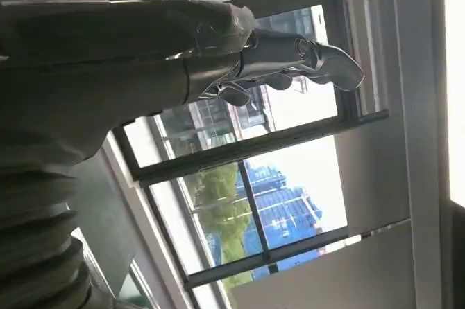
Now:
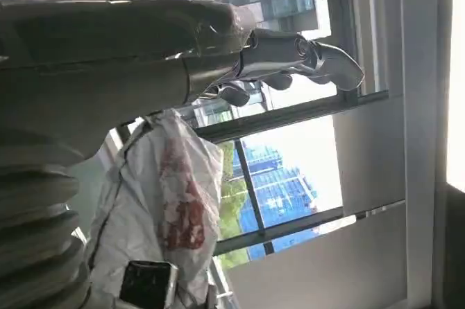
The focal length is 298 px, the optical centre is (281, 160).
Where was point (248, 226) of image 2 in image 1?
[252, 249]
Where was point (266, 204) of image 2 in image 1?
[271, 225]
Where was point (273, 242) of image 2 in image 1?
[278, 264]
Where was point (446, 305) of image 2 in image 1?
out of view
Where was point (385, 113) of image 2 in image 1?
[386, 132]
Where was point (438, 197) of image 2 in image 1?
[443, 215]
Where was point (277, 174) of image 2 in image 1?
[281, 194]
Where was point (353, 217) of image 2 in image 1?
[358, 236]
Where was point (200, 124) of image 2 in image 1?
[203, 147]
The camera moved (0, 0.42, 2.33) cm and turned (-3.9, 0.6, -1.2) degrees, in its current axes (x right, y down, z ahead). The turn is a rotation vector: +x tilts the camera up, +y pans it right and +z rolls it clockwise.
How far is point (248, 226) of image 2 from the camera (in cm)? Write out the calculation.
Match in image 1: (252, 249)
Lens distortion: small
Without the rotation = (252, 249) rotated by (3.9, -0.6, 1.2) degrees = (248, 227)
Shift in y = 227 - 226 = 1 px, too small to triangulate
Estimated depth: about 313.2 cm
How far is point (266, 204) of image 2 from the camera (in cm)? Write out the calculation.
Match in image 1: (271, 225)
Lens distortion: small
Without the rotation = (271, 225) rotated by (3.9, -0.6, 1.2) degrees = (267, 204)
Shift in x = 267 - 266 = 1 px, too small to triangulate
Estimated depth: about 310.2 cm
